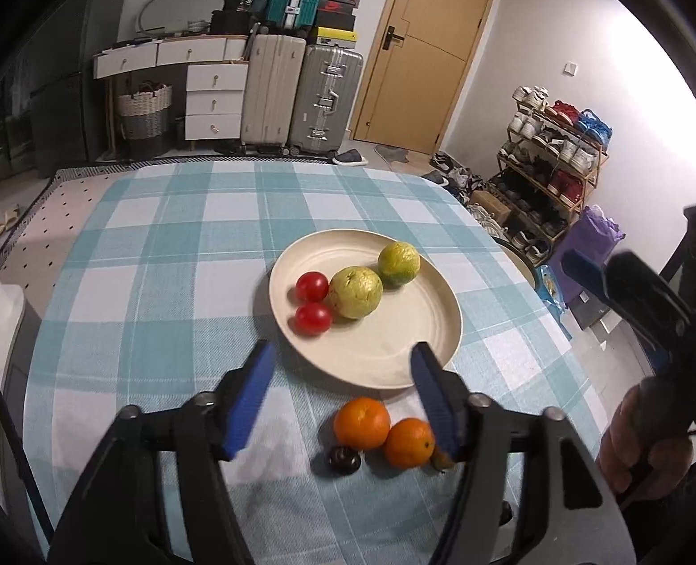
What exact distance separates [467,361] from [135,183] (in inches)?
24.95

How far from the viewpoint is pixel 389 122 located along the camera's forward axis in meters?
2.413

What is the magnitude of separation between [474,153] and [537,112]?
1069 millimetres

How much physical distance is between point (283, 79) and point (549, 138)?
1.856 meters

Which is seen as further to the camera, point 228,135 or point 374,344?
point 228,135

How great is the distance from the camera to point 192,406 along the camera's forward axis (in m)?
0.066

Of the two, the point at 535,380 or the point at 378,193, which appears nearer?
the point at 535,380

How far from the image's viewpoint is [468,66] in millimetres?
1993

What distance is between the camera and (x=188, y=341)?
23.6cm

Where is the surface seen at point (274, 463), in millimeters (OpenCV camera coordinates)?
(-60, 151, 186)

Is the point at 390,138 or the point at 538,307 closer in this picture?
the point at 538,307

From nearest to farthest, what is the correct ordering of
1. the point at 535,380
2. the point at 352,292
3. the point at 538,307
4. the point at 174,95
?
the point at 352,292 → the point at 535,380 → the point at 538,307 → the point at 174,95

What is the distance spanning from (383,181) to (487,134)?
236.2cm

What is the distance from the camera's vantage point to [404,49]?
5.901 ft

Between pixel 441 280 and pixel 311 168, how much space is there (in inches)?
14.81

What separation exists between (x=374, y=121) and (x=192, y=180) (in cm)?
245.4

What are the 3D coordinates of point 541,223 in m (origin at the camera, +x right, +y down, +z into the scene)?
(1.360, -0.403, 1.539)

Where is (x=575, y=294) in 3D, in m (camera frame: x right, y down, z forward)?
(1.458, 0.087, 1.310)

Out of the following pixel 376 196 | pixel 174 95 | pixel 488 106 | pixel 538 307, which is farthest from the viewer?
pixel 488 106

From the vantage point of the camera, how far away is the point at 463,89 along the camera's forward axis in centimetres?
221.4

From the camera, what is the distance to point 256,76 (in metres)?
1.331

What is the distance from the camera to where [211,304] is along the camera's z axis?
0.274 metres

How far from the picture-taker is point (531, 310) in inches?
16.48
